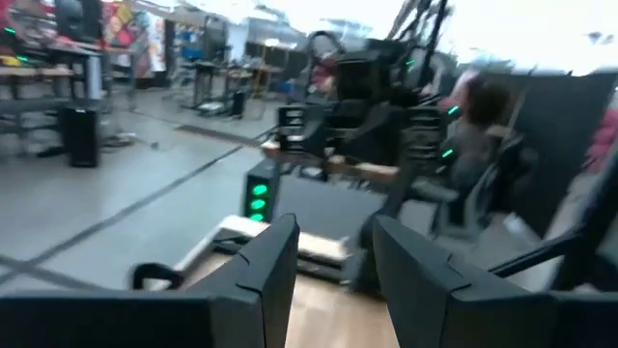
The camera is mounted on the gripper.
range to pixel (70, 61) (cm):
346.9
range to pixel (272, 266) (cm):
6.8
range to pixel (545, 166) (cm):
308.1
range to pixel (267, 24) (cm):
543.3
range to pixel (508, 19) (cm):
420.7
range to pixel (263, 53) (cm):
560.4
